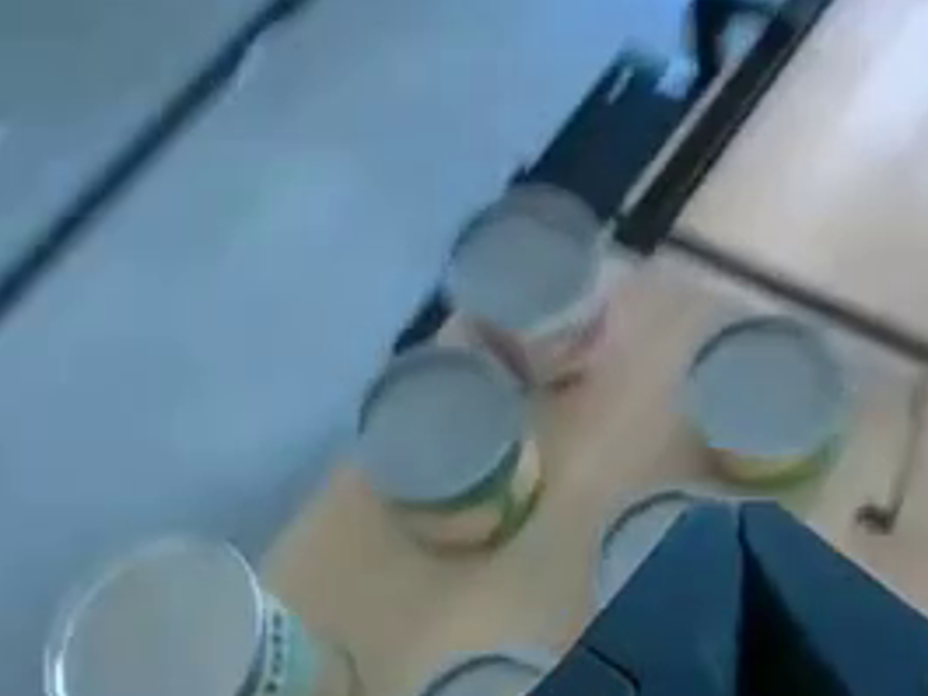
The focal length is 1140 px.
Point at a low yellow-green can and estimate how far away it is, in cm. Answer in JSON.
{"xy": [449, 449], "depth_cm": 41.4}
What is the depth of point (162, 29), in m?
2.160
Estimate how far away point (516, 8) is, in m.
2.084
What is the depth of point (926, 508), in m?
0.593
